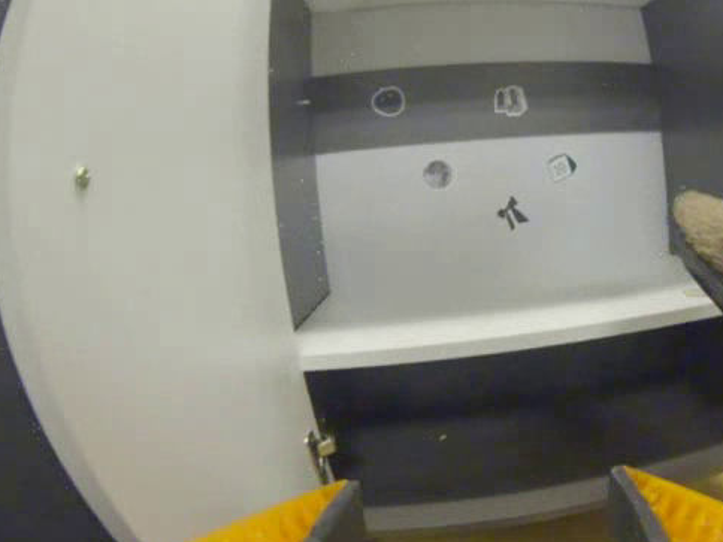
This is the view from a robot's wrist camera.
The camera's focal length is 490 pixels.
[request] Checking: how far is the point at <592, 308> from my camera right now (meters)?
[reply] approximately 0.389 meters
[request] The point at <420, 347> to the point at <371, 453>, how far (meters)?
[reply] approximately 0.237 meters
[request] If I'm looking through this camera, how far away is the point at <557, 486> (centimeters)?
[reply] approximately 39.3 centimeters
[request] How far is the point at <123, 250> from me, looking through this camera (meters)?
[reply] approximately 0.182 meters
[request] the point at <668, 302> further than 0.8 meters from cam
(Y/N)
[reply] N
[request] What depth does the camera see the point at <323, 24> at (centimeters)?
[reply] approximately 55.3 centimeters
